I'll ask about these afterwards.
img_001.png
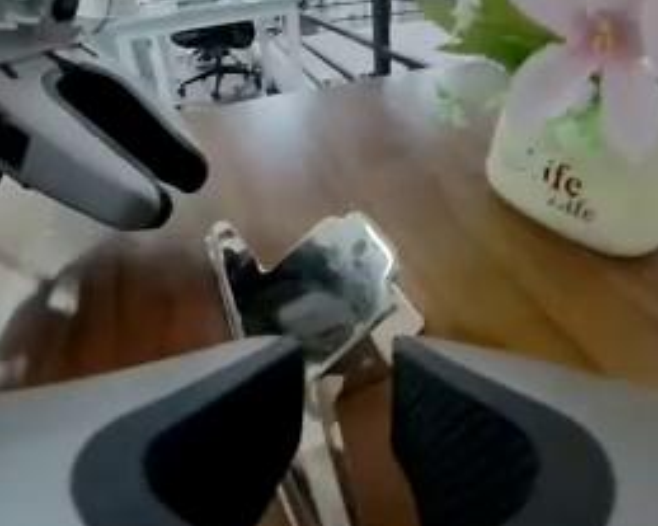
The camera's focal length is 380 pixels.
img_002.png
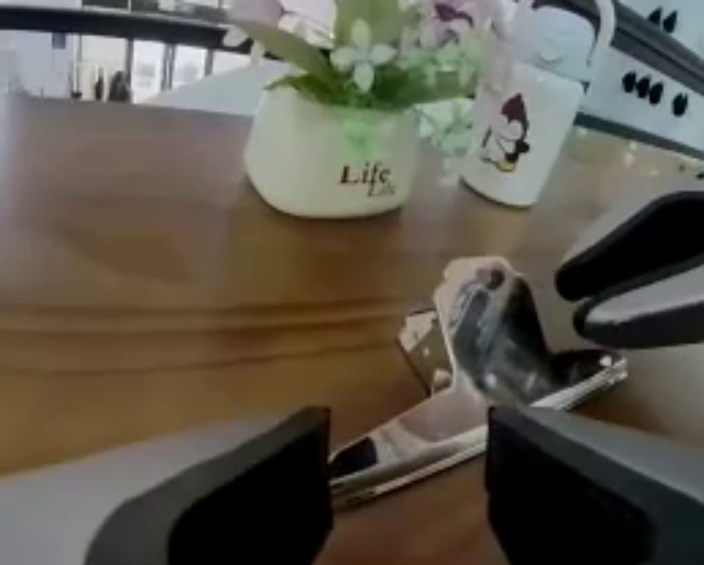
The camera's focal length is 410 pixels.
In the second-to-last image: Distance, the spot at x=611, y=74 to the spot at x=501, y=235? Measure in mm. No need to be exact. 120 millimeters.
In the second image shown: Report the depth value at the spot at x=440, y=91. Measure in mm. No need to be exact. 224 millimeters.
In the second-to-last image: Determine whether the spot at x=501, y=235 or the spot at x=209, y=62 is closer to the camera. The spot at x=501, y=235.
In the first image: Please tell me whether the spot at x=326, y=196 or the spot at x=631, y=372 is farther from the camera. The spot at x=326, y=196.
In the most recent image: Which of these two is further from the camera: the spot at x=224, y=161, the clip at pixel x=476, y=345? The spot at x=224, y=161.
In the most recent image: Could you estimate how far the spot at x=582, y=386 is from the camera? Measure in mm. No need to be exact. 187 millimeters.
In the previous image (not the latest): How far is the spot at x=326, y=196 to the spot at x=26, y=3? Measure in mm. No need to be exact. 210 millimeters.
